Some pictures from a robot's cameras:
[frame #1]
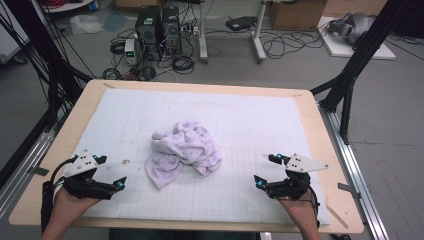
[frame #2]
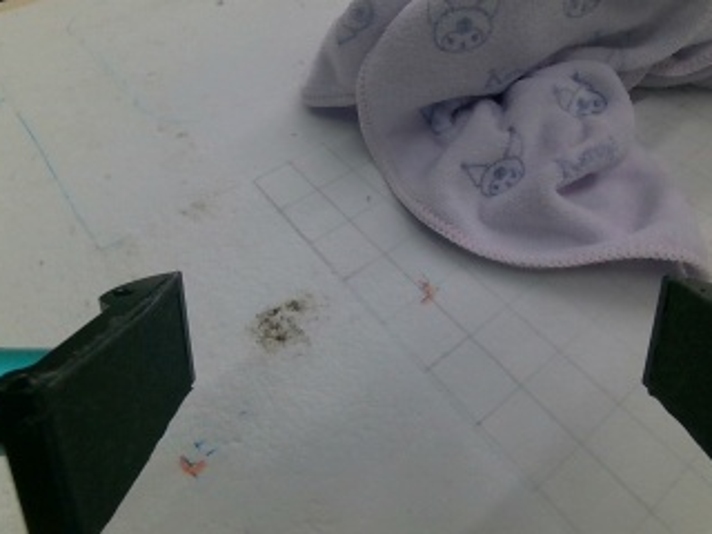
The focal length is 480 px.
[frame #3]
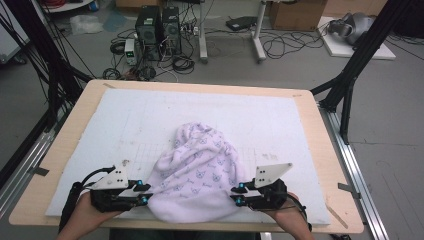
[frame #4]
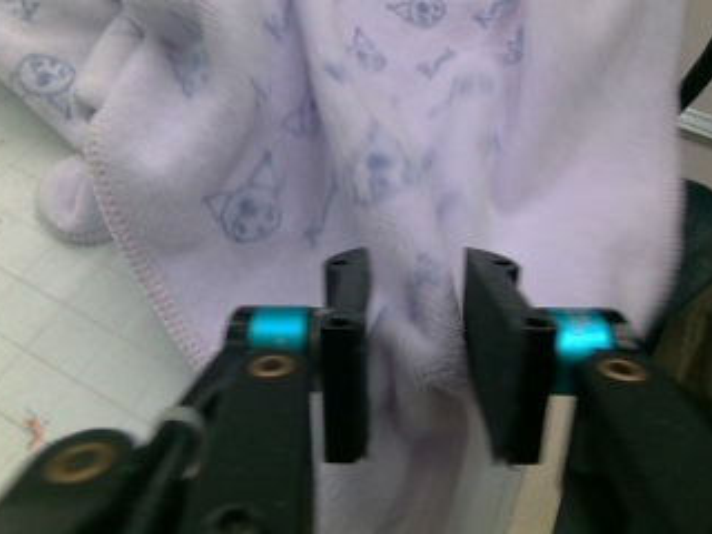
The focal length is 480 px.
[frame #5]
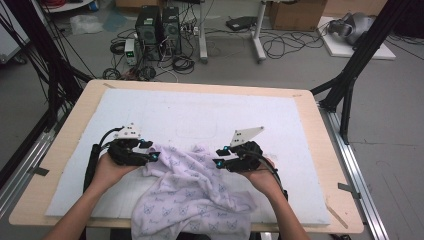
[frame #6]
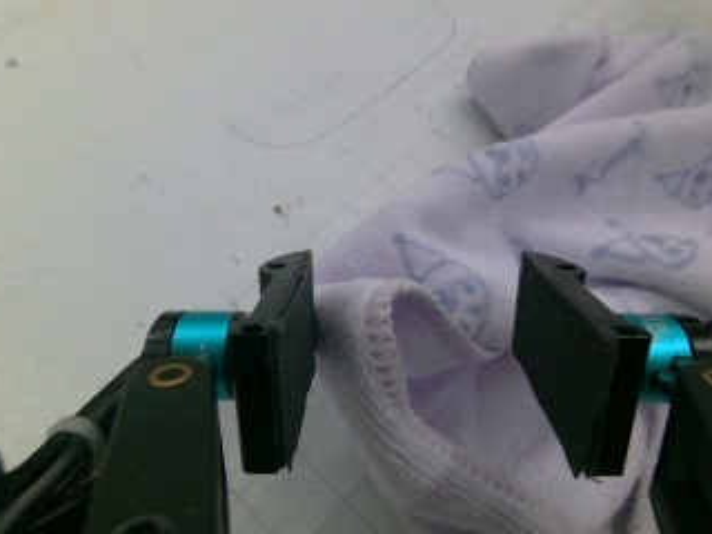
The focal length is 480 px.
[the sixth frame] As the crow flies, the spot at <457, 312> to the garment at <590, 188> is 6.6 cm.
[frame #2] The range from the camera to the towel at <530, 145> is 18.9 cm.
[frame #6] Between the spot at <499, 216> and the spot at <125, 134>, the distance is 16.2 cm.
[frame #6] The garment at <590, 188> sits 14.5 cm from the camera.
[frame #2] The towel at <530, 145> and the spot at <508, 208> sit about 2.6 cm from each other.
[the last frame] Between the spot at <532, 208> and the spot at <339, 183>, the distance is 8.3 cm.
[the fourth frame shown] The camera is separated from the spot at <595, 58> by 16.1 cm.
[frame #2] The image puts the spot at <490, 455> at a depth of 14.4 cm.
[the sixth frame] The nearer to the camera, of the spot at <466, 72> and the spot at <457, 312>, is the spot at <457, 312>.
